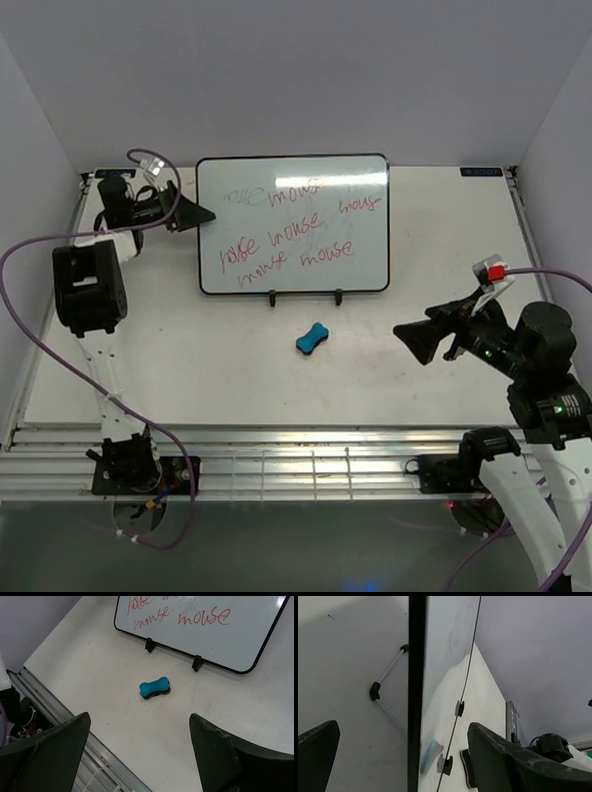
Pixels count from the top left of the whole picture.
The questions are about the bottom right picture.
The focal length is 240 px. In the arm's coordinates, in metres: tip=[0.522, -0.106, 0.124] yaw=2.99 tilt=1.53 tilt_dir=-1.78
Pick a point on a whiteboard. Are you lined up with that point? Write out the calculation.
Whiteboard: at (416, 674)
Where the gripper would land if lowered straight down: (307, 763)
Error right in the image ≈ -0.047 m, after correcting for the viewing angle (in raw pixels, the point is right of the landing spot)
Error up in the image ≈ -0.013 m, after correcting for the viewing angle (in raw pixels, the point is above the landing spot)
Image right, in the arm's axes = (cos(yaw), sin(yaw)) = (cos(2.99), sin(2.99)) = (-0.989, 0.151)
Image up, in the arm's axes = (-sin(yaw), cos(yaw)) = (-0.151, -0.989)
Move = error right * image right + error up * image up = -0.047 * (-0.989, 0.151) + (-0.013) * (-0.151, -0.989) = (0.048, 0.006) m
Goal = tip + move = (0.522, -0.106) + (0.048, 0.006) = (0.570, -0.100) m
Distance to move = sqrt(0.048^2 + 0.006^2) = 0.048 m
Lined up (within 0.02 m)? 0.048 >= 0.02, so no
